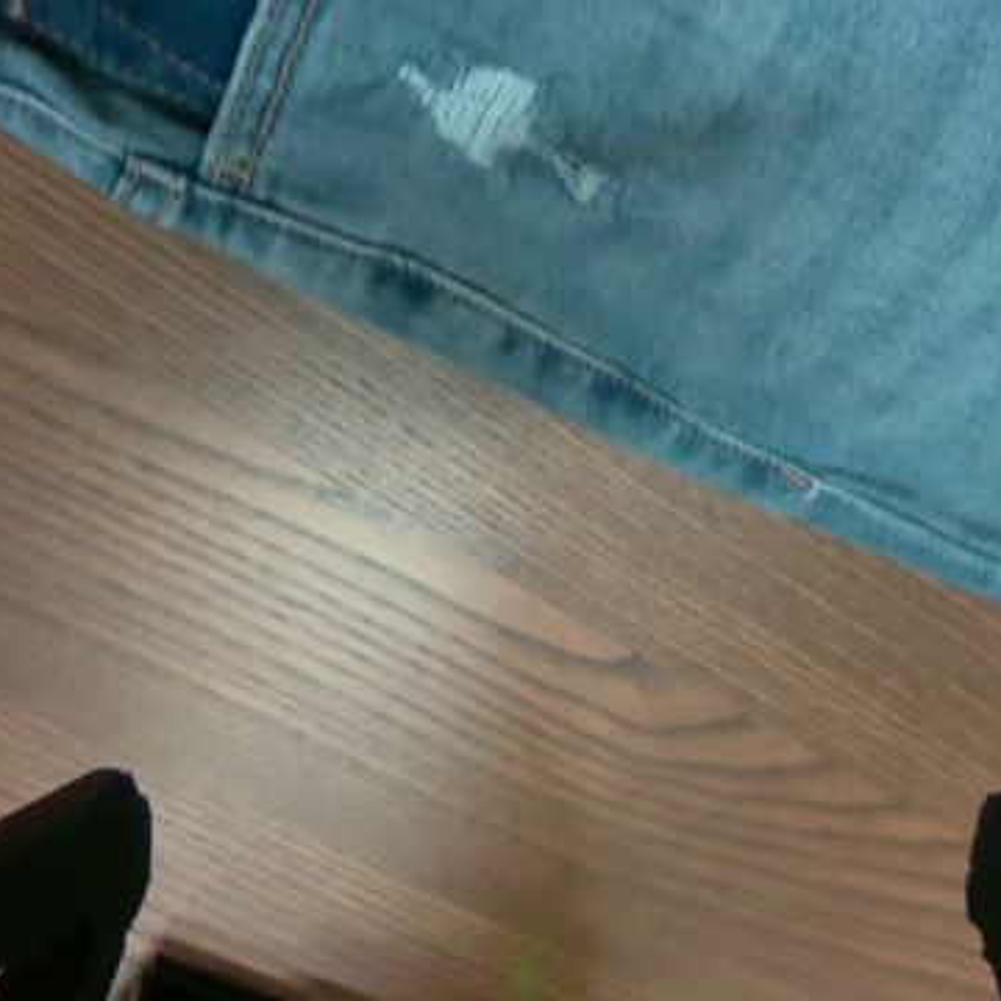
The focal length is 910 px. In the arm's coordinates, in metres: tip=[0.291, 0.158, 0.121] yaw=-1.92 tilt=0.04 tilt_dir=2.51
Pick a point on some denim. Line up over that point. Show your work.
Denim: pixel (982, 268)
Spot straight below the gripper: (572, 380)
Error right in the image ≈ 0.089 m
Error up in the image ≈ 0.027 m
Image right, in the arm's axes = (cos(yaw), sin(yaw)) = (cos(-1.92), sin(-1.92)) = (-0.342, -0.940)
Image up, in the arm's axes = (-sin(yaw), cos(yaw)) = (0.940, -0.342)
Move = error right × image right + error up × image up = 0.089 × (-0.342, -0.940) + 0.027 × (0.940, -0.342) = (-0.005, -0.093) m
Goal = tip + move = (0.291, 0.158) + (-0.005, -0.093) = (0.286, 0.065) m
Distance to move = √((-0.005)² + (-0.093)²) = 0.093 m
Lined up before the move (within 0.02 m)? 0.093 ≥ 0.02, so no
